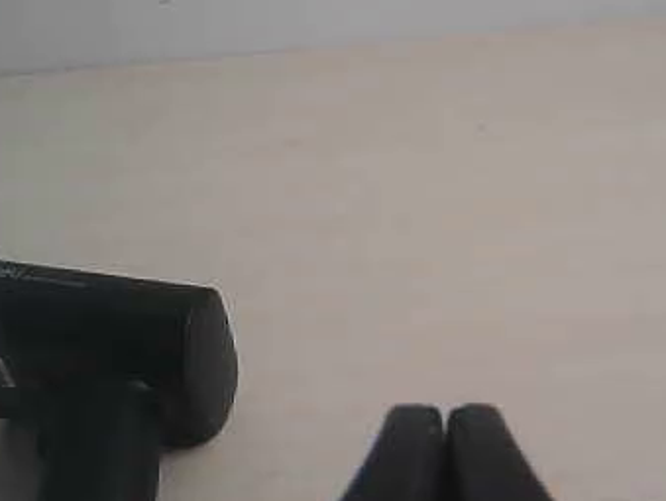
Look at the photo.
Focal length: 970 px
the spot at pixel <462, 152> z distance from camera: 56.2 cm
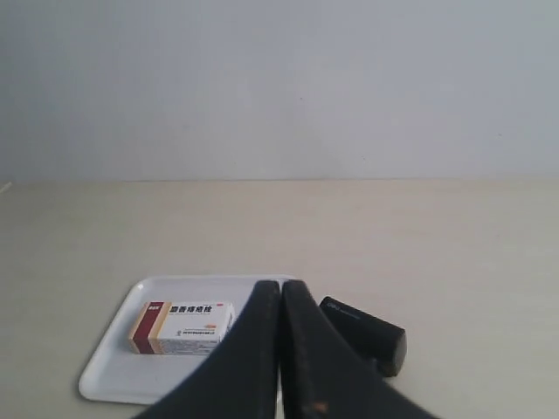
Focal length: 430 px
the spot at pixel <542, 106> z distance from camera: 64.3 cm
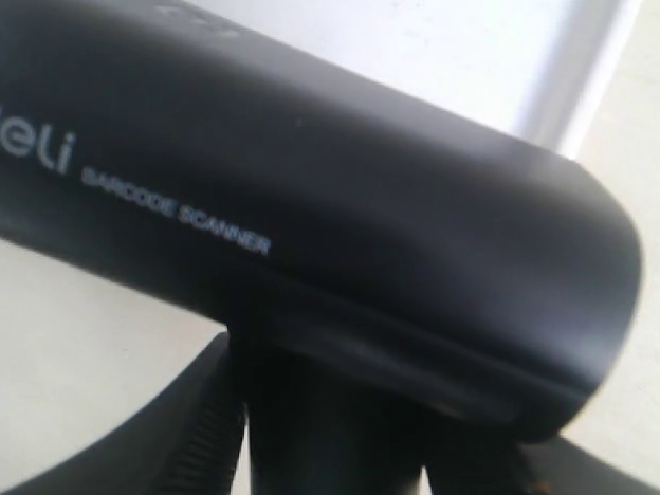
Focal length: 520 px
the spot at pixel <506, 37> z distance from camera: 19.1 cm
